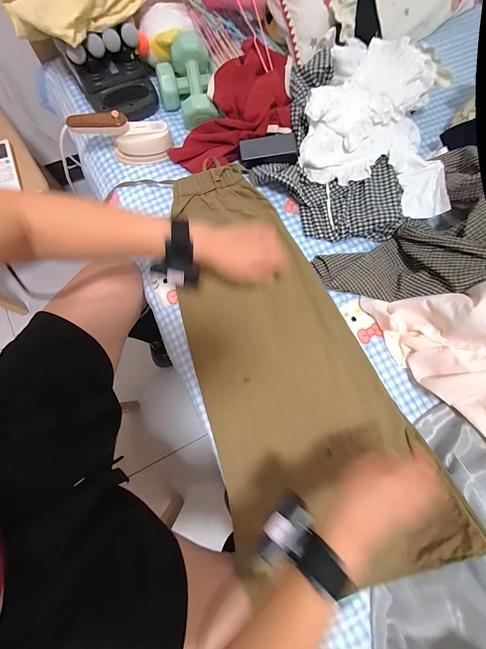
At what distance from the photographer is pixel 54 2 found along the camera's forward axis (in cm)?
50.3

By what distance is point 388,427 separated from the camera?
0.464 meters

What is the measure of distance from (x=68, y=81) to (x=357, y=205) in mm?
757

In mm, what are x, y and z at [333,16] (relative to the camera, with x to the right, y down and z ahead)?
(209, -715, 624)

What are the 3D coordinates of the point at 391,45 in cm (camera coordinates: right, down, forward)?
(31.8, -59.6, 57.6)

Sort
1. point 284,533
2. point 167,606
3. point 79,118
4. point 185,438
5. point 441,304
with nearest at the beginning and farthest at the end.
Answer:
1. point 284,533
2. point 167,606
3. point 441,304
4. point 79,118
5. point 185,438

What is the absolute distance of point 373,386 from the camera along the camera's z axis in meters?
0.495

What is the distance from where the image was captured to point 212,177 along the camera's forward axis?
53.8 cm

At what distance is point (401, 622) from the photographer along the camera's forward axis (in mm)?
412

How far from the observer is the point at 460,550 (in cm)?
37.1

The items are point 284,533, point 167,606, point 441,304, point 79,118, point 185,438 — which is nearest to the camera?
point 284,533

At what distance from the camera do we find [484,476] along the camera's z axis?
424 mm

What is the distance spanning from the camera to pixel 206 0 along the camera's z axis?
1.985 ft

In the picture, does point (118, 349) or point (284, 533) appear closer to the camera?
point (284, 533)

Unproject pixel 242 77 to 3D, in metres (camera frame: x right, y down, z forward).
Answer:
(-0.002, -0.552, 0.602)

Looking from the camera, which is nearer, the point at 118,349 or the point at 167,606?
the point at 167,606

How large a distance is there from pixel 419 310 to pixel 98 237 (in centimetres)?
55.0

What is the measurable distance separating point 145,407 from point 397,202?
3.035 feet

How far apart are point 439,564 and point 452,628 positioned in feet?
0.265

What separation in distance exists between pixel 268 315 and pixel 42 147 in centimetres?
96.8

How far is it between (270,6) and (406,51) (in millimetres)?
362

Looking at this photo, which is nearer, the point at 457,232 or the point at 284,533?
the point at 284,533

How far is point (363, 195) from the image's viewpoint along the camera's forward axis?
0.591m
